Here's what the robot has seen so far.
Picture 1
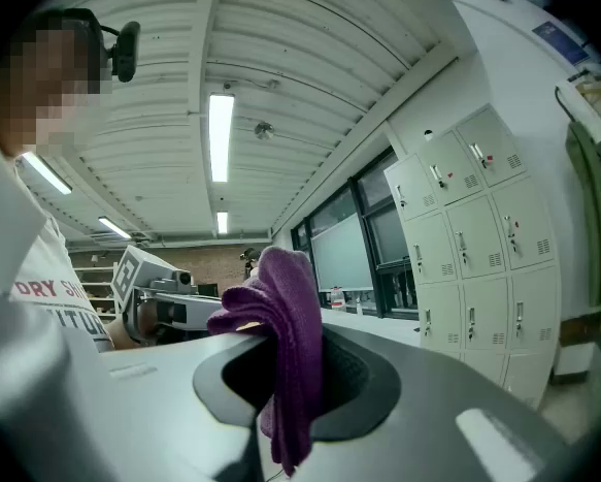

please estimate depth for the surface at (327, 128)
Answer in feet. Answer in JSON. {"estimate_ft": 6.0}
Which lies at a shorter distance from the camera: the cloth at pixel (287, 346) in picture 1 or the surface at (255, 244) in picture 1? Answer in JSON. {"estimate": "cloth at pixel (287, 346) in picture 1"}
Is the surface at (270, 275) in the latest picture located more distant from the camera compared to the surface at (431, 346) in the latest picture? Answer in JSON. {"estimate": false}
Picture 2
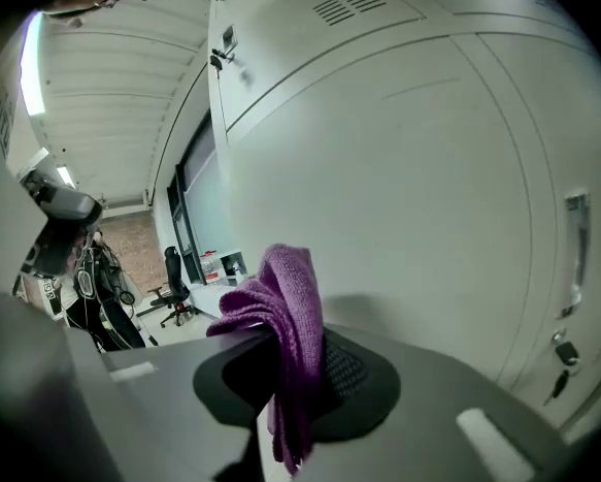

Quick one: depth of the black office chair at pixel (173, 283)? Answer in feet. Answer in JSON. {"estimate_ft": 6.3}
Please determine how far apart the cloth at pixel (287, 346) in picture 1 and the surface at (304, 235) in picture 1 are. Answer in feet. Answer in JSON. {"estimate_ft": 13.4}
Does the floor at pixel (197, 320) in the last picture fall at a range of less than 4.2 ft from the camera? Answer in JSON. {"estimate": false}
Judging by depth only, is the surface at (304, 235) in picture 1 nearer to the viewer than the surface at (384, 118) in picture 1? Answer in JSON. {"estimate": false}
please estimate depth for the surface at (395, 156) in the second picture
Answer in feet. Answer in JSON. {"estimate_ft": 0.3}
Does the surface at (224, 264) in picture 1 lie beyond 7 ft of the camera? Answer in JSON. {"estimate": true}
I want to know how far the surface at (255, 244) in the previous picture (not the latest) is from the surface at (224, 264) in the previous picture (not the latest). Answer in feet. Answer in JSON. {"estimate_ft": 3.8}
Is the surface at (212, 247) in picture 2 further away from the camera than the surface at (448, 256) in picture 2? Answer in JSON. {"estimate": true}
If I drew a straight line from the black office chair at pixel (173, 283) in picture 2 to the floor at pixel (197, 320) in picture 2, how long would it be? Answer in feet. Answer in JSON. {"estimate_ft": 2.2}
